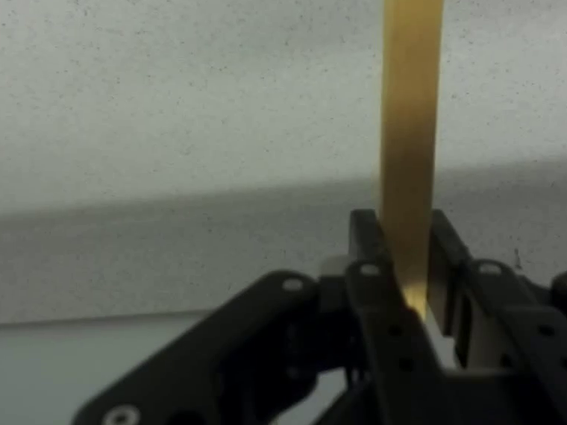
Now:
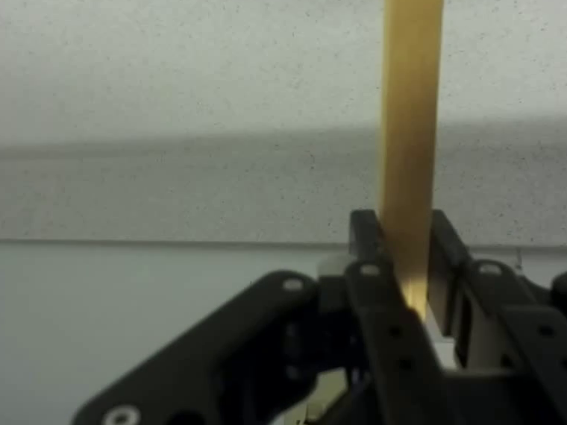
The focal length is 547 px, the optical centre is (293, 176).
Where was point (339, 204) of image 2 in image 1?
[240, 266]
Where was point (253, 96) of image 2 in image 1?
[144, 163]
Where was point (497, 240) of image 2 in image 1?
hidden
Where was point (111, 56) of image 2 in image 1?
out of view
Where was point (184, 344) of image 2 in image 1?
on the gripper
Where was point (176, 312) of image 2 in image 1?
[71, 397]
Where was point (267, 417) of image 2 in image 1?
on the gripper
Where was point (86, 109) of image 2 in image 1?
out of view
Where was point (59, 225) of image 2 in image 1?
out of view
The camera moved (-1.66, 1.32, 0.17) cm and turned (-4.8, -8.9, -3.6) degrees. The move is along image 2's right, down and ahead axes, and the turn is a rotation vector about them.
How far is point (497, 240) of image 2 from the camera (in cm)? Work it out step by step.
Match in image 1: hidden, so can't triangulate
Depth by eye: about 46.7 cm
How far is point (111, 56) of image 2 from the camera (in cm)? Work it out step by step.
Match in image 1: out of view, so can't triangulate
Depth by eye: about 46.5 cm
